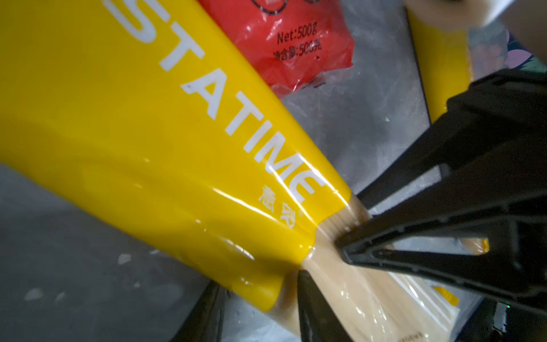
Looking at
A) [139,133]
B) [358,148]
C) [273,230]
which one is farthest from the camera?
[358,148]

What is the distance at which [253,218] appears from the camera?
0.078 metres

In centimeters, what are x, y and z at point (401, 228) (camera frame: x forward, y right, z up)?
(7.7, 5.7, -2.1)

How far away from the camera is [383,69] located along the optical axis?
0.173m

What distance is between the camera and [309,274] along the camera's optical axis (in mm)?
86

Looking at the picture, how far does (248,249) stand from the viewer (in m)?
0.079

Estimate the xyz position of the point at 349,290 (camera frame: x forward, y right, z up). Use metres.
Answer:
(0.105, 0.048, -0.061)

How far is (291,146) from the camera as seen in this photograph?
8.4 centimetres

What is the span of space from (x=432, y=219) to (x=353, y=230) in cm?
3.2

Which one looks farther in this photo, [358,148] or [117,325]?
[358,148]

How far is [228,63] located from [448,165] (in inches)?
4.10

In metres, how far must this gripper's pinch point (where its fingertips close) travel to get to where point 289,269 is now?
0.017

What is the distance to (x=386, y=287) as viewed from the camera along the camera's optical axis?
0.112 m

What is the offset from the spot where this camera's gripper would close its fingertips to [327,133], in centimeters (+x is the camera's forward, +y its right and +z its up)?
(4.3, 4.7, 7.8)

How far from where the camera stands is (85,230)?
0.074 metres

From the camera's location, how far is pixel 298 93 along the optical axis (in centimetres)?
12.6

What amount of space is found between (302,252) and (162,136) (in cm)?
7.5

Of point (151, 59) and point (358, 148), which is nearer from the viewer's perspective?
point (151, 59)

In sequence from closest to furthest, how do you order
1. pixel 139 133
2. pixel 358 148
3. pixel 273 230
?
pixel 139 133, pixel 273 230, pixel 358 148

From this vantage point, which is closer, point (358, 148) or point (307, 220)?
point (307, 220)

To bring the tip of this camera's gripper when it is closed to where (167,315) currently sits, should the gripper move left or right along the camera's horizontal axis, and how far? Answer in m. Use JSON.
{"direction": "left", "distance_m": 0.042}

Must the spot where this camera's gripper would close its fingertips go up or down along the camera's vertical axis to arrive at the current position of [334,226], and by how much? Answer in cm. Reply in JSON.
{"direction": "up", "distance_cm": 2.6}

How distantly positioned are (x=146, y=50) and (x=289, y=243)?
0.087 m

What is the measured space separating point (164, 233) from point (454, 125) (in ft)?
0.416

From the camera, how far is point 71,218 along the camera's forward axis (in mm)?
72

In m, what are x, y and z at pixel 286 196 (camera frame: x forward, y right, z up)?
(0.085, 0.011, -0.010)

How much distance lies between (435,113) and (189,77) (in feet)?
0.830
